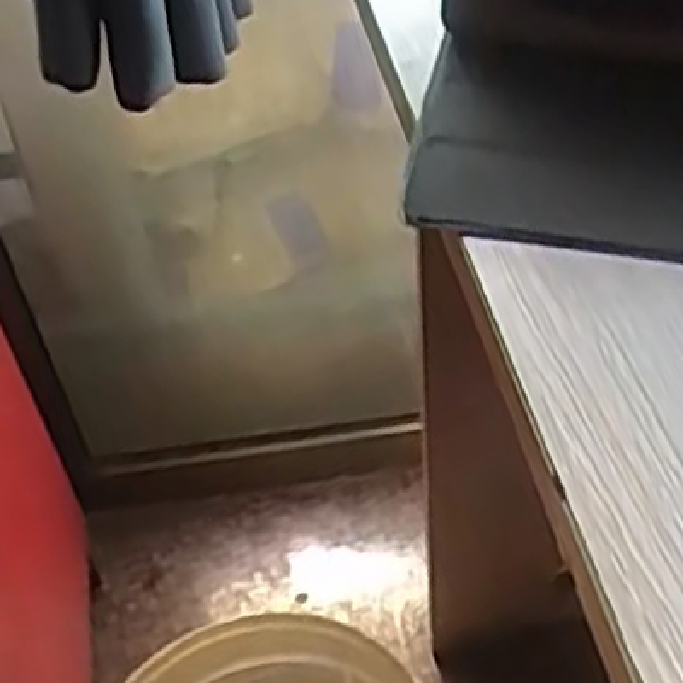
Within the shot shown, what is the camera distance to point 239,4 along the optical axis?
0.766 meters

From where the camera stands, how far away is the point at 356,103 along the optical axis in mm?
1304

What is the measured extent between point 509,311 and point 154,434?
1002 millimetres

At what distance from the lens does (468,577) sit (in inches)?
43.35

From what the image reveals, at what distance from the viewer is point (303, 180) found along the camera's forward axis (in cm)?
139.0

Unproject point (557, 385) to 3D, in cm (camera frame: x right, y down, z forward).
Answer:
(7.8, 1.6, 44.7)

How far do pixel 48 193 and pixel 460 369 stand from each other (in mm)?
479

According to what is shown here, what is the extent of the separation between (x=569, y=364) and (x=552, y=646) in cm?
77.0

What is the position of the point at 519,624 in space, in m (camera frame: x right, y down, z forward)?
(0.170, 0.270, 1.176)

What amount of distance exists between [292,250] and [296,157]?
0.135m

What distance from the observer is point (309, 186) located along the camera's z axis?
1.403 metres

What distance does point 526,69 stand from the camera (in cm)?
54.9

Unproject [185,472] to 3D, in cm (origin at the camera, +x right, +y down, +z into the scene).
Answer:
(-15.6, 13.3, 130.1)

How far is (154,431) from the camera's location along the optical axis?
1.428 meters

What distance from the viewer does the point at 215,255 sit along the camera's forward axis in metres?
1.355

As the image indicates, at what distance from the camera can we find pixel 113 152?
1.126 metres
